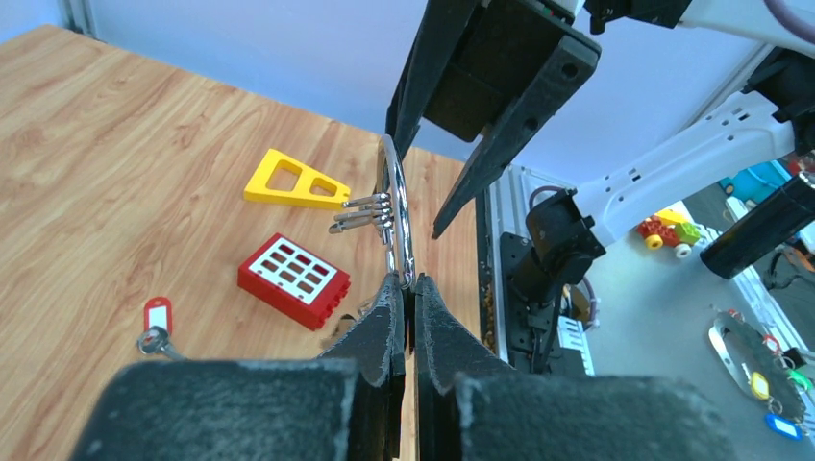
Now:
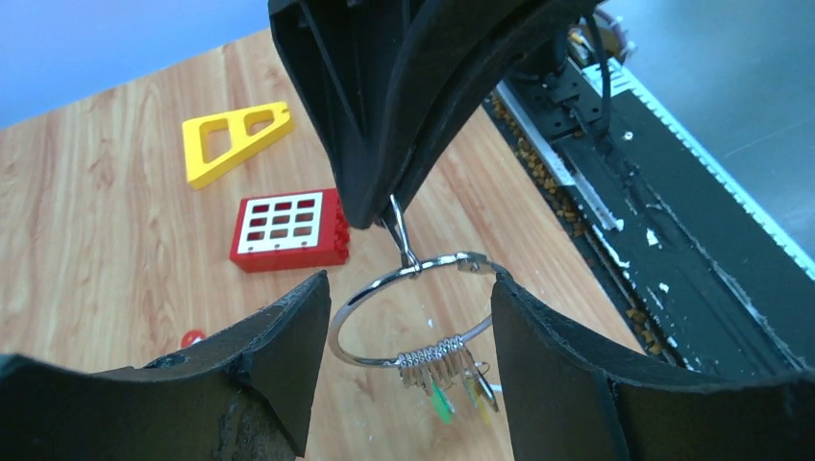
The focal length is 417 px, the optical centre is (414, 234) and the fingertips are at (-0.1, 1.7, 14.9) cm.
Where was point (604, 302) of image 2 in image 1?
out of view
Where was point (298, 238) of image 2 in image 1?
[299, 290]
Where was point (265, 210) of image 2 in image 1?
[289, 253]
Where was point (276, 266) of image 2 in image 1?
[263, 296]
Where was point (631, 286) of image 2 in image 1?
out of view
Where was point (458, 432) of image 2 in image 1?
out of view
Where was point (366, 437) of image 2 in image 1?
out of view
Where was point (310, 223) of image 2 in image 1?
[315, 286]
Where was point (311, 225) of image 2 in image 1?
[315, 287]
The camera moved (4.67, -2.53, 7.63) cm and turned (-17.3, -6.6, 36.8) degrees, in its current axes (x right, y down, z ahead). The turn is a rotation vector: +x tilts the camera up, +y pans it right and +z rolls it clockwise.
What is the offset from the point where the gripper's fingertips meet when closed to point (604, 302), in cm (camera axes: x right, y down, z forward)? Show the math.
Match in image 1: out of view, so can't triangulate
Depth ≈ 32.5 cm
Right of the camera = (x − centre x) × depth / focal length = (604 − 414) × 32.5 / 417 = 14.8 cm
Down from the camera = (y − centre y) × depth / focal length = (302 − 234) × 32.5 / 417 = 5.3 cm
From the fingertips = (right, down, depth) − fingertips = (14.8, 5.3, 32.5) − (-0.1, 1.7, 14.9) = (14.9, 3.6, 17.6) cm
Between the fingers? no
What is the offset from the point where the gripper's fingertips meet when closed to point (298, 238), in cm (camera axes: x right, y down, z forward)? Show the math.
Match in image 1: (299, 290)
Lens distortion: small
With the camera's turn undone = (299, 290) rotated by (17.3, 6.6, -36.8) degrees = (363, 213)
Shift in x = 363 − 298 = 65 px
Pixels from centre = 363 − 414 = -51 px
Depth = (focal length × move right − pixels from centre × move ahead) / shift = (417 × 4.67 − (-51) × 7.63) / 65 = (1947.39 − (-389.13)) / 65 = 2336.52 / 65 = 35.9 cm
Right of the camera = (x − centre x) × depth / focal length = (298 − 414) × 35.9 / 417 = -10.0 cm
Down from the camera = (y − centre y) × depth / focal length = (238 − 234) × 35.9 / 417 = 0.3 cm
From the fingertips = (right, down, depth) − fingertips = (-10.0, 0.3, 35.9) − (-0.1, 1.7, 14.9) = (-9.9, -1.4, 21.0) cm
Between the fingers? no
